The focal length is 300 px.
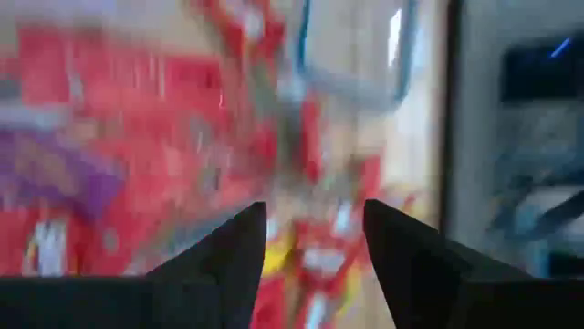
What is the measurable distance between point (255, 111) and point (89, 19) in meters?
0.115

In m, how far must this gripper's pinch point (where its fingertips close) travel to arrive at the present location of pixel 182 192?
0.127

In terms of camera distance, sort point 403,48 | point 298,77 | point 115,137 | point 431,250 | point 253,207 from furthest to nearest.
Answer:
point 403,48
point 298,77
point 115,137
point 253,207
point 431,250

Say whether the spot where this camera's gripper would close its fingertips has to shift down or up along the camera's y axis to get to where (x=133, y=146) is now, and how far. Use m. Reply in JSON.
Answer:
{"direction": "up", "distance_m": 0.030}

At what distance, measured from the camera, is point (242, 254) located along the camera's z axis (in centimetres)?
6.8

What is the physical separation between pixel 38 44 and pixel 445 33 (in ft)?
1.391

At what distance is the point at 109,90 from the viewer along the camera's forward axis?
0.574 ft

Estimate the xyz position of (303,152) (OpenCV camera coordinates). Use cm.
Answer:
(1.0, -1.2, 26.4)

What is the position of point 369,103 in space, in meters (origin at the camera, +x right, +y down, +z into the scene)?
(0.084, -0.068, 0.322)

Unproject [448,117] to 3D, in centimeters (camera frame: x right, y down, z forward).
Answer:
(21.8, -6.7, 40.9)

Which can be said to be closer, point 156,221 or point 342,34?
point 156,221

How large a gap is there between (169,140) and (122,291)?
17.3 centimetres

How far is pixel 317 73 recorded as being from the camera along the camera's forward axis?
0.269 meters

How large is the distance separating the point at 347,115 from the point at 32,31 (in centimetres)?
24.4

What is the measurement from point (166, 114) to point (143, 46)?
44 mm

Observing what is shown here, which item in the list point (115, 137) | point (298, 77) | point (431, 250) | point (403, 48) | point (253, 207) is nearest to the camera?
point (431, 250)

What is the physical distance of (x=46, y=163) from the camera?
162 mm

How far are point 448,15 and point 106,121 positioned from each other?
41.6 cm

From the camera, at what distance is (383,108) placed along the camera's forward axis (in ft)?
1.107

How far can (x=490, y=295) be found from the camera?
1.94 inches

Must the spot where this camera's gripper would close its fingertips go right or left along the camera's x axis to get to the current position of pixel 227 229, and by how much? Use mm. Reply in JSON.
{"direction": "left", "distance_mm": 28}

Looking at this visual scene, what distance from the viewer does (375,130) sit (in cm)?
33.4

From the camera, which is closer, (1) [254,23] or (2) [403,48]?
(1) [254,23]

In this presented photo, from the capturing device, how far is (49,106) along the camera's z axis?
16.1cm

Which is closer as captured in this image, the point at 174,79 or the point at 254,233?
the point at 254,233

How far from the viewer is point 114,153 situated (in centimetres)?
17.9

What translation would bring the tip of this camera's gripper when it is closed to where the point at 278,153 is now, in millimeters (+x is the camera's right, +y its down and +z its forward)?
(-21, -29, 139)
